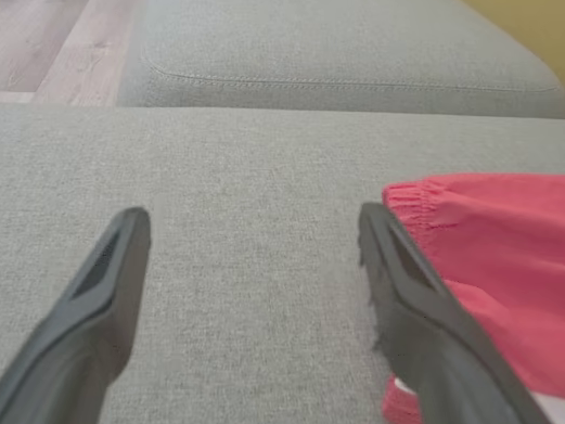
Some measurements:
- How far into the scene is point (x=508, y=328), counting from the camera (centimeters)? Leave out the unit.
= 19.5
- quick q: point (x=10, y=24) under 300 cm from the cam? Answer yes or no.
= yes
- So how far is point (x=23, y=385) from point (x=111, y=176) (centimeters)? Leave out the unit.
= 27.5
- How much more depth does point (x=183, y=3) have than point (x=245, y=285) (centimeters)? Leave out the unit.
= 45.5
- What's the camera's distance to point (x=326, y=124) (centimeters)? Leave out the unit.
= 43.1
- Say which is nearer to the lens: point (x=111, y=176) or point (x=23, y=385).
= point (x=23, y=385)
